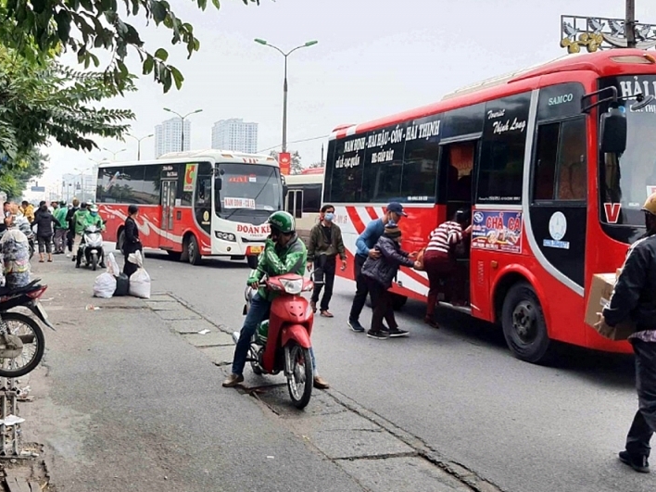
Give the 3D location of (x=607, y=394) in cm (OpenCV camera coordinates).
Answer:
(262, 139, 709)

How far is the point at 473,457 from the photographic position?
17.2 feet

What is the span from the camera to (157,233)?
75.0 ft

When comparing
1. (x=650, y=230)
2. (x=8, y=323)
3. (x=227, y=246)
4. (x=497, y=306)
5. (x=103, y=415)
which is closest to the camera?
(x=650, y=230)

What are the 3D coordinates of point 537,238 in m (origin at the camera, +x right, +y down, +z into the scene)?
(2.23, -0.08, 8.04)

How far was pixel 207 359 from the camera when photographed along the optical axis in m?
8.46

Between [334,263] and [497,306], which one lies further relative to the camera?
[334,263]

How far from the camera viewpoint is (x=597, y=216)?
7226 mm

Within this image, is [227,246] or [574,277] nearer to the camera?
[574,277]

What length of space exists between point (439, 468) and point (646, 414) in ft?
4.42

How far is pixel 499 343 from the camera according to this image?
973cm

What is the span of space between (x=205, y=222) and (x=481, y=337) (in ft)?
37.6

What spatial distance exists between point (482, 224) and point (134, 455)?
542 centimetres

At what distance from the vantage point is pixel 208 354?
8.72 m

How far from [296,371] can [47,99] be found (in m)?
4.94

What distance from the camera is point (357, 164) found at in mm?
13072

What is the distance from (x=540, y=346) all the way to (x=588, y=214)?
1628mm

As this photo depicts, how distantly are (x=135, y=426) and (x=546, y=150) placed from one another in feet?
16.6

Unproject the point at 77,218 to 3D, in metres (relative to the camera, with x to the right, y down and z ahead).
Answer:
(-6.20, -0.69, 18.50)

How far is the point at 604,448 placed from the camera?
17.9 feet

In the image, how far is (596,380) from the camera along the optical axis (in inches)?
301

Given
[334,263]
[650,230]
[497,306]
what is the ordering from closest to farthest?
[650,230]
[497,306]
[334,263]

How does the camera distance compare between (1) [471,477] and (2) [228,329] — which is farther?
(2) [228,329]
